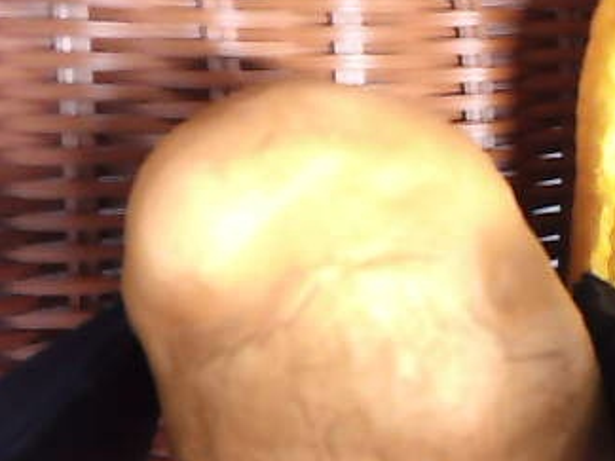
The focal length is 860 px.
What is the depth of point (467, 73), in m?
0.18
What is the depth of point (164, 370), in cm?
10.2
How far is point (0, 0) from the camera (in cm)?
16.2
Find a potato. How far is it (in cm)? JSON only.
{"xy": [361, 340], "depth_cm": 9.4}
